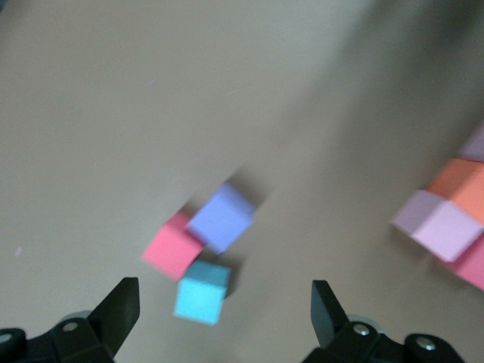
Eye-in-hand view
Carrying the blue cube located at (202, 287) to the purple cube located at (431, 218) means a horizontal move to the right in the frame.
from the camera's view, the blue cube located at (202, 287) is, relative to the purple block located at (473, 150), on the left.
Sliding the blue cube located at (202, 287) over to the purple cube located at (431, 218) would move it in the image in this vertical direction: up.
